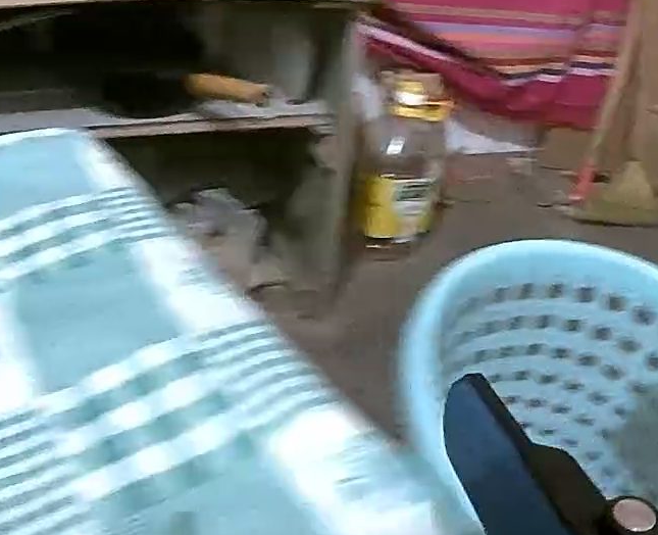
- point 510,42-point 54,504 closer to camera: point 54,504
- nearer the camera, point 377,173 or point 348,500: point 348,500
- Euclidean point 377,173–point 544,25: 600 mm
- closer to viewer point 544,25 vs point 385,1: point 385,1
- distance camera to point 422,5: 1187 mm
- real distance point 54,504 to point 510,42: 1363 mm
